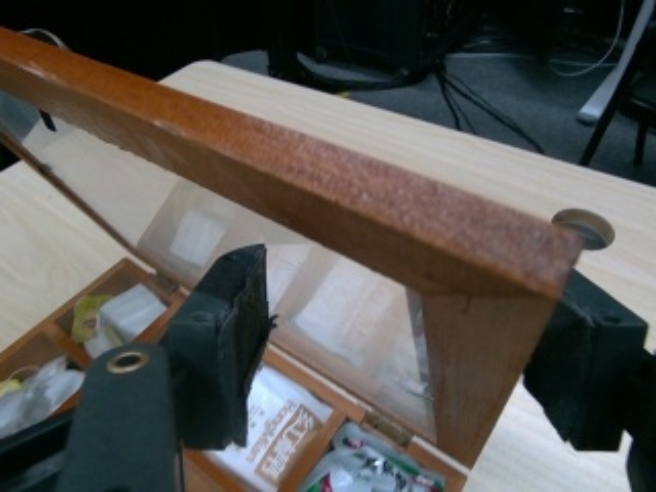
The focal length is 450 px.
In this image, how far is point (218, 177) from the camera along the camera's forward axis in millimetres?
82

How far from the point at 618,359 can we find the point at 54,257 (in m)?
0.438

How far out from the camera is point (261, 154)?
68mm

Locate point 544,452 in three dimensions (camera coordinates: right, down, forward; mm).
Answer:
(127, 121, 255)

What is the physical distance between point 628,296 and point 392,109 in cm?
146.8

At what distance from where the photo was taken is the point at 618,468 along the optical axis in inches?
9.66

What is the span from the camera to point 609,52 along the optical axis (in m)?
1.738

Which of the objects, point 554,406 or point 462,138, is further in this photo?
point 462,138

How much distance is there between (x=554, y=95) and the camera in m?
1.635

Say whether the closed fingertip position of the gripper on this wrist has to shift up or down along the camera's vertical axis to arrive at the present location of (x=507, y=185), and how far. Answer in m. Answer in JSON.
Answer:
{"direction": "up", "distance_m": 0.063}

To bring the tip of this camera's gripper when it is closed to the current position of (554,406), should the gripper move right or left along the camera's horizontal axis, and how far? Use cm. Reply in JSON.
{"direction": "right", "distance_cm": 2.7}

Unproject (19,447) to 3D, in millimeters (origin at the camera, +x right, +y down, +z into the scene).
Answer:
(-42, 28, 62)

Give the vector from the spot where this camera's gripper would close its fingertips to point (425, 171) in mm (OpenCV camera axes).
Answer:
(83, -80, 324)

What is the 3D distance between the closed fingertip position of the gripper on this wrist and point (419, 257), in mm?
55

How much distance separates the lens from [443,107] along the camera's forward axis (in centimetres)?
165.2

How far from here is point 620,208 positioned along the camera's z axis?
1.251ft

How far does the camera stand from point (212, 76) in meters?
0.607

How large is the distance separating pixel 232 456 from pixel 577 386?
20.3 centimetres

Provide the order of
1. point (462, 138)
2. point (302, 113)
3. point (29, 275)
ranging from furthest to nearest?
point (302, 113) > point (462, 138) > point (29, 275)

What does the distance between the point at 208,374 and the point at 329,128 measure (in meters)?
0.456

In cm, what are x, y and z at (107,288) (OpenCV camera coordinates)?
(-15.0, 2.9, 30.9)

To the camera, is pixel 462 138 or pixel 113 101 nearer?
pixel 113 101

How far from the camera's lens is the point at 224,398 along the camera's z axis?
0.073 metres

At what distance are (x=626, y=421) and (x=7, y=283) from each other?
1.464ft

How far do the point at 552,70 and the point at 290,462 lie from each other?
1.968m

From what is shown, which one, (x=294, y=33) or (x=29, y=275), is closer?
(x=29, y=275)

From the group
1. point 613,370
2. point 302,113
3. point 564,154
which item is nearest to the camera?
point 613,370
